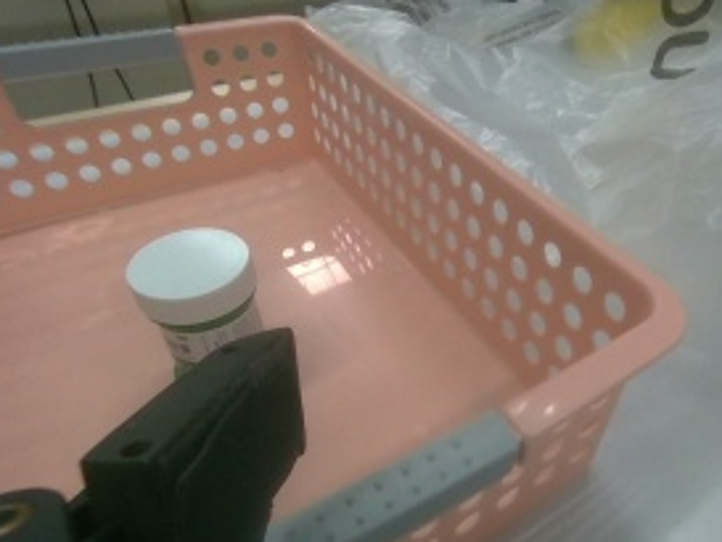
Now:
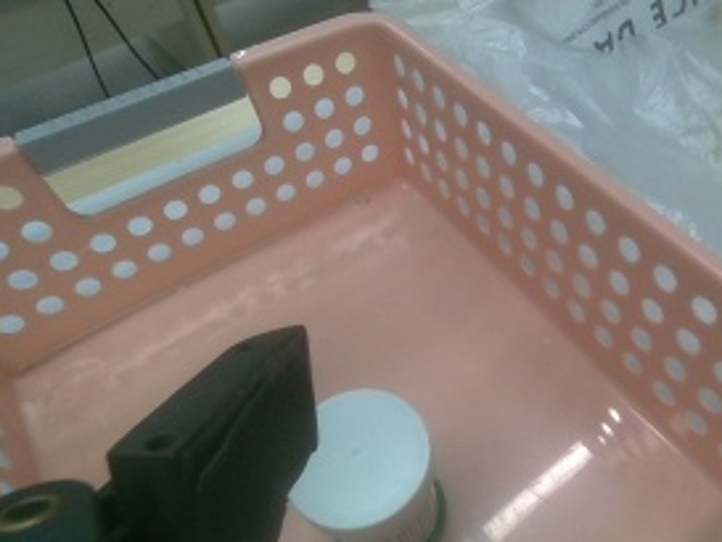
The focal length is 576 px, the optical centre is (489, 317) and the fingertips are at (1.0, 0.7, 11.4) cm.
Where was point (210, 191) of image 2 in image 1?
[142, 130]
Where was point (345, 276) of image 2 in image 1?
[247, 216]
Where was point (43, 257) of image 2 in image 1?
out of view
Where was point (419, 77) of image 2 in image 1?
[331, 70]
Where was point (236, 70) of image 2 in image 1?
[175, 37]
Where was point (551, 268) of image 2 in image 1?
[415, 214]
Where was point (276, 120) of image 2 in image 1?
[206, 84]
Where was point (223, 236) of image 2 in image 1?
[149, 173]
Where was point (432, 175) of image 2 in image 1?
[338, 153]
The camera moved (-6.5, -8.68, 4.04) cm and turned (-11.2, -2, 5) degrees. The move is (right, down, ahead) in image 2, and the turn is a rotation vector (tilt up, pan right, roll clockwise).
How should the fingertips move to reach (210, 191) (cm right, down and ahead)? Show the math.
In image 1: (142, 130)
Lens distortion: small
With the camera's turn undone = (142, 130) rotated by (11.2, 2, -5) degrees = (121, 35)
Parallax in y = 35 - 191 = -156 px
Pixels from centre = 35 - 317 = -282 px
Depth = (focal length · move down - pixels from centre · move ahead) / parallax = (576 · (-8.68) - (-282) · 4.04) / (-156) = (-4999.68 - (-1139.28)) / (-156) = -3860.4 / (-156) = 24.7 cm
Right of the camera ≈ -12.1 cm
Down from the camera ≈ -5.5 cm
Offset = (right, down, depth) - fingertips = (-12.1, -5.5, 24.7) - (1.0, 0.7, 11.4) = (-13.1, -6.2, 13.3) cm
Would closing now pinch that exact spot? no
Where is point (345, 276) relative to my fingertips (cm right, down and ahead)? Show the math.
In image 1: (247, 216)
Lens distortion: small
With the camera's turn undone = (247, 216) rotated by (11.2, 2, -5) degrees = (245, 119)
Parallax in y = 119 - 276 = -157 px
Pixels from centre = 119 - 317 = -198 px
Depth = (focal length · move down - pixels from centre · move ahead) / parallax = (576 · (-8.68) - (-198) · 4.04) / (-157) = (-4999.68 - (-799.92)) / (-157) = -4199.76 / (-157) = 26.8 cm
Right of the camera = (x - centre x) · depth / focal length = (345 - 489) · 26.8 / 576 = -6.7 cm
Down from the camera = (y - centre y) · depth / focal length = (276 - 317) · 26.8 / 576 = -1.9 cm
Offset = (right, down, depth) - fingertips = (-6.7, -1.9, 26.8) - (1.0, 0.7, 11.4) = (-7.7, -2.6, 15.4) cm
Would closing now pinch that exact spot? no
